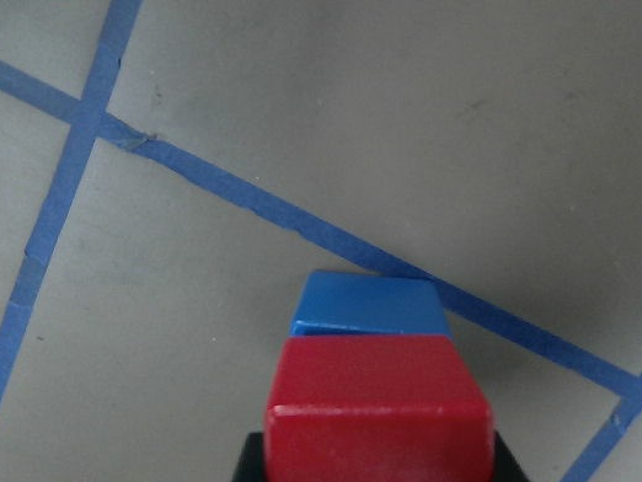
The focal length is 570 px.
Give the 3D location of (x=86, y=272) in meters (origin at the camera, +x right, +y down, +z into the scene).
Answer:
(-0.093, 0.013, 0.229)

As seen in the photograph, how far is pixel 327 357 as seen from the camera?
155 mm

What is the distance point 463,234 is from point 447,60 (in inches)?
2.43

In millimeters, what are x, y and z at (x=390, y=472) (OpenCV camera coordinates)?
(16, 53, 128)

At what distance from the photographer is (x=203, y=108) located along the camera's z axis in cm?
20.8

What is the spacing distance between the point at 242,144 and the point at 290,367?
0.308 feet

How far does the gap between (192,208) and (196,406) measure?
86mm

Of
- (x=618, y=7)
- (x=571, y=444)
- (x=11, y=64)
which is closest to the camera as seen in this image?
(x=618, y=7)

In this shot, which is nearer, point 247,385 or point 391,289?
point 391,289

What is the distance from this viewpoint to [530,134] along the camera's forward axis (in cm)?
20.1

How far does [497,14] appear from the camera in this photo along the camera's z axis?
192mm

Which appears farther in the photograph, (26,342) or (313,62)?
(26,342)

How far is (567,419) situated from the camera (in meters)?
0.23

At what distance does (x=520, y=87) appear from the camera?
0.20m

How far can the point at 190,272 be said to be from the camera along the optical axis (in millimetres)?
225

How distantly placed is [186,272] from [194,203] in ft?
0.09

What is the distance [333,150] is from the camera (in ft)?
0.68

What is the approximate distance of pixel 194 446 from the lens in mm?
247

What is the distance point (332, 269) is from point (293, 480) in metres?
0.10

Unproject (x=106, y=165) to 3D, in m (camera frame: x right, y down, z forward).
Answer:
(-0.081, -0.028, 0.217)

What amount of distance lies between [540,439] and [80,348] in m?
0.19

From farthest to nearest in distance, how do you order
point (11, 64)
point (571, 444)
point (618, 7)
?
point (571, 444) → point (11, 64) → point (618, 7)

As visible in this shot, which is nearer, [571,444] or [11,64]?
[11,64]
